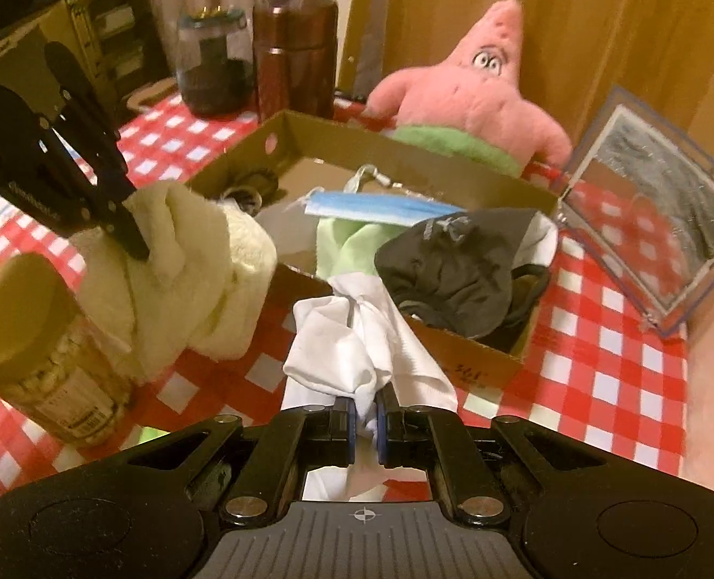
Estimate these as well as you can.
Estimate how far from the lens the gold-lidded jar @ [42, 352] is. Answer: 7.2 in
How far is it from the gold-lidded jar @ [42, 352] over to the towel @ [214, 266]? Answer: 4.8 in
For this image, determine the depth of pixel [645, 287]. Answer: 13.5 in
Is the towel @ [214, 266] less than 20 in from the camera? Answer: Yes
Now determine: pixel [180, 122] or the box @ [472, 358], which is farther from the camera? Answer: Pixel [180, 122]
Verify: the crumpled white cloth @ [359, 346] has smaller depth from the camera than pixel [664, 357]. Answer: Yes
